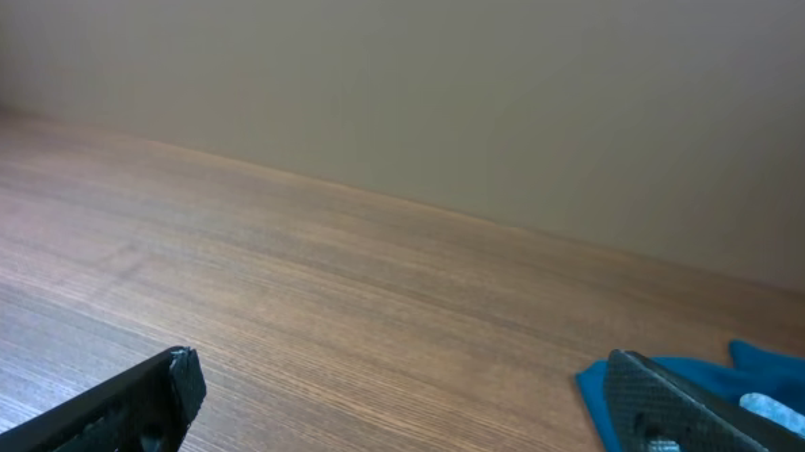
Operator question: is the blue garment located at (797, 380) on the right of the gripper? Yes or no? Yes.
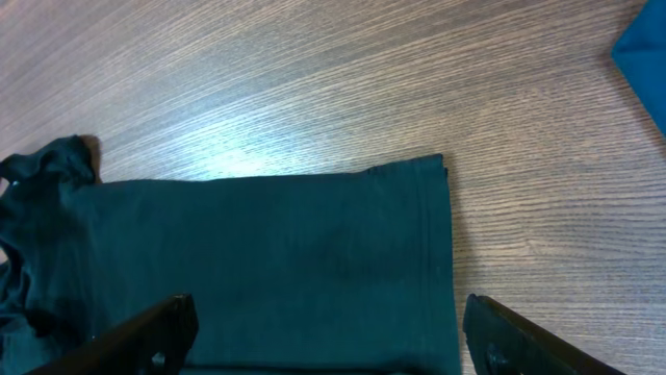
Operator question: is the blue garment located at (639, 51) on the right of the gripper? Yes or no? Yes.
